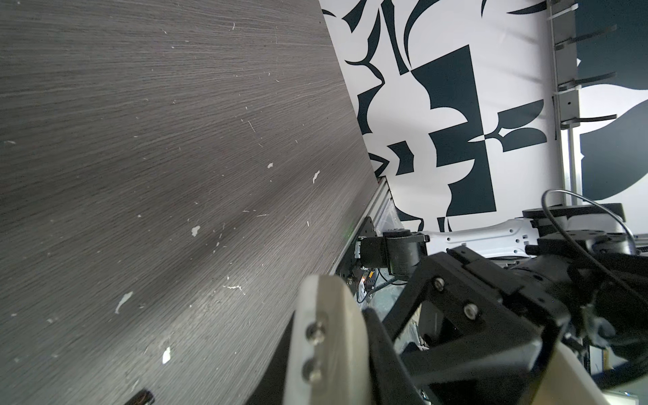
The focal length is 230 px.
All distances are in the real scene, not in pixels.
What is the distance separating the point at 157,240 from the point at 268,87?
259mm

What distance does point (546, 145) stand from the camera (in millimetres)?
543

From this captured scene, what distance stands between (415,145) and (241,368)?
62.6 centimetres

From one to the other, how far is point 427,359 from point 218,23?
39.9cm

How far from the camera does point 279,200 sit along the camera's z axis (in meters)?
0.347

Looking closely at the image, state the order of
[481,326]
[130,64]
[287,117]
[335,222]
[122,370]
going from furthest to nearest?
[335,222], [287,117], [130,64], [122,370], [481,326]

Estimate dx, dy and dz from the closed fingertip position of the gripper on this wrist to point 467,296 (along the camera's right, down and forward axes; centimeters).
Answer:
(7.4, 0.2, 2.9)

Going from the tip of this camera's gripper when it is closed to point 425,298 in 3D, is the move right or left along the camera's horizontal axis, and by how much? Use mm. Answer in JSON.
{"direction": "right", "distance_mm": 58}

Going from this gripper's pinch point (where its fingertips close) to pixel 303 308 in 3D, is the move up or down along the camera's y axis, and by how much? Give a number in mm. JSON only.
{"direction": "up", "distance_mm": 20}

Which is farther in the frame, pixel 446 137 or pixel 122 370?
pixel 446 137

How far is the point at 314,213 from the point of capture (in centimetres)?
41.6

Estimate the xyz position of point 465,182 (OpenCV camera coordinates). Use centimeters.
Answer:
(38.4, -3.0, 65.5)

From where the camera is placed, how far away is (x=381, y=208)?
677 millimetres

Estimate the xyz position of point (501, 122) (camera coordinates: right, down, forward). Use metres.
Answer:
(0.417, -0.164, 0.561)

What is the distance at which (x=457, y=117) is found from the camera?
0.595 m

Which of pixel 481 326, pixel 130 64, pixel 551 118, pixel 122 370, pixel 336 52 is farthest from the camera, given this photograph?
pixel 336 52

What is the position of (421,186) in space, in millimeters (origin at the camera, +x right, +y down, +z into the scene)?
(281, -20, 715)

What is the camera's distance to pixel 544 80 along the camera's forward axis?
49.6 cm

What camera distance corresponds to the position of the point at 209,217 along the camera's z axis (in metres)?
0.254

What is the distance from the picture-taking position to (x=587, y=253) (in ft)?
0.593

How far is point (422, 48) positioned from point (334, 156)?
344 mm

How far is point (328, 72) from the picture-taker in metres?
0.546

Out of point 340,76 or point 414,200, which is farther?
point 414,200

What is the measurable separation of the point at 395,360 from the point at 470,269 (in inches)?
4.09

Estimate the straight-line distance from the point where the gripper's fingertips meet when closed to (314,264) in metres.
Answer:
0.307

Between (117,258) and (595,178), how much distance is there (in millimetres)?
859

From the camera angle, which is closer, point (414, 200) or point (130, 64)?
point (130, 64)
